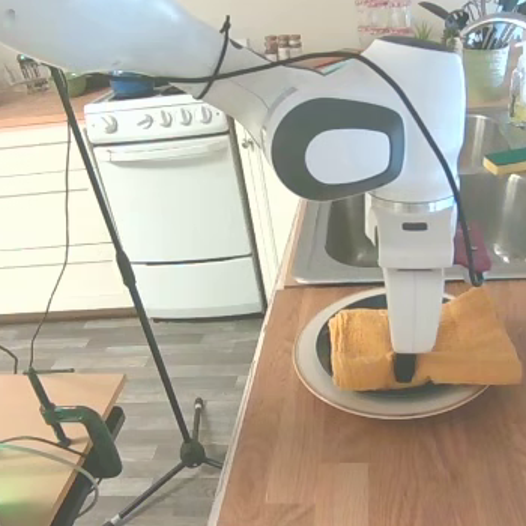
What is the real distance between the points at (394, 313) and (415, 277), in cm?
3.6
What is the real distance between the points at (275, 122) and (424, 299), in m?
0.19
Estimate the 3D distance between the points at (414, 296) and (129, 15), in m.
0.31
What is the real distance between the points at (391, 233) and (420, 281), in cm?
4.8
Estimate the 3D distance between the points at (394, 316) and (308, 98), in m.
0.19
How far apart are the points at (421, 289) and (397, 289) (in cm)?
2.0
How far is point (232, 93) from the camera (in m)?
0.55
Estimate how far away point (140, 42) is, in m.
0.46
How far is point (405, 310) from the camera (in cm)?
50.3
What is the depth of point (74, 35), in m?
0.40
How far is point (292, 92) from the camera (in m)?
0.49
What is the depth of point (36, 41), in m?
0.40
